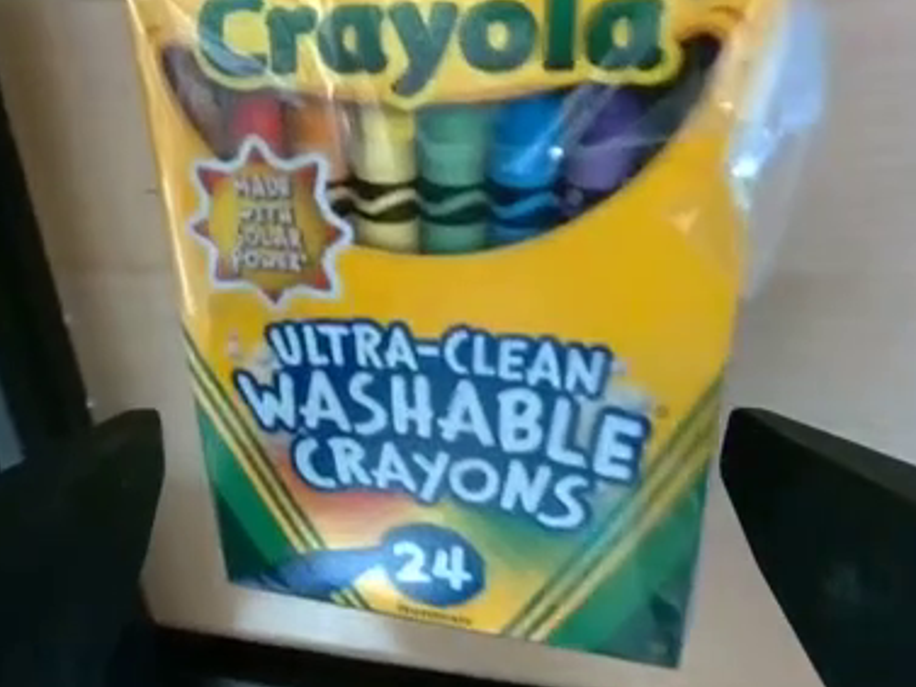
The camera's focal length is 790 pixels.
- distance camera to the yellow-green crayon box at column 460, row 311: 9.6 cm
